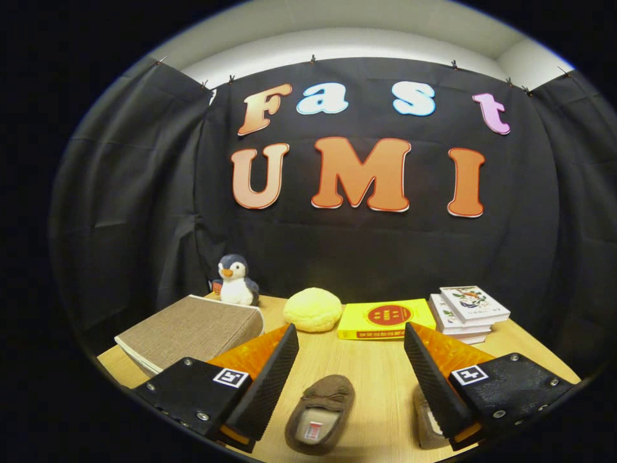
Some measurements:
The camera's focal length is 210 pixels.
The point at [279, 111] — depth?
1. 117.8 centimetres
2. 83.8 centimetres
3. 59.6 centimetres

2.

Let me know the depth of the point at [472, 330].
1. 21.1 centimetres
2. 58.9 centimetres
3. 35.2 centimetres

3.

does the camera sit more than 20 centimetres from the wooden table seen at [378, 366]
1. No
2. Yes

2.

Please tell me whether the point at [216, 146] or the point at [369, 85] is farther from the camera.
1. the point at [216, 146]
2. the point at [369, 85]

1.

